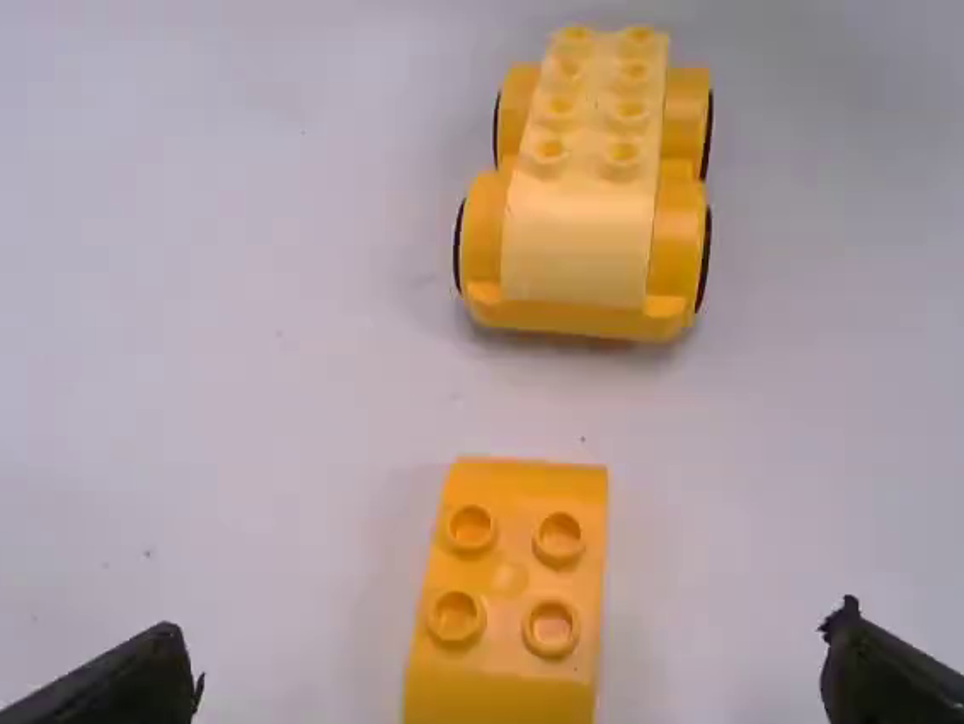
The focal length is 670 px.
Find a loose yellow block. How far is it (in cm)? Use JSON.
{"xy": [499, 718], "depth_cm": 10.8}
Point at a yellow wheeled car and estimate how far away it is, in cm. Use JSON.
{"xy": [576, 239], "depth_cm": 14.2}
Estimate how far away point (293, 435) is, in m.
0.163
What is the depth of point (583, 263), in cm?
14.4
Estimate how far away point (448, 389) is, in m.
0.166
